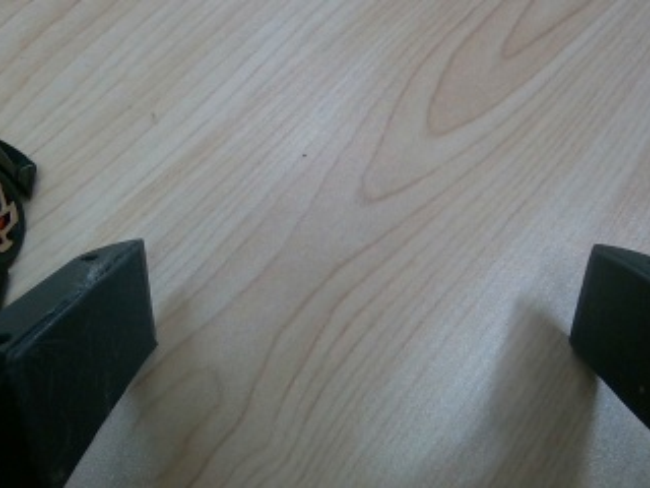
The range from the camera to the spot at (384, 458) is 3.4 inches.
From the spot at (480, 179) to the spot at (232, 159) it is 2.6 inches.
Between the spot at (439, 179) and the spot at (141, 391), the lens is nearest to the spot at (141, 391).
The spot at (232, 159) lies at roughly 4.5 inches from the camera.
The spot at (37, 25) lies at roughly 5.3 inches from the camera.
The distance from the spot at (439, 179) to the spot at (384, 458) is 2.7 inches.
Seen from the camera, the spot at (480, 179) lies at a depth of 4.5 inches.
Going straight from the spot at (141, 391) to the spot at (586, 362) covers 3.8 inches.
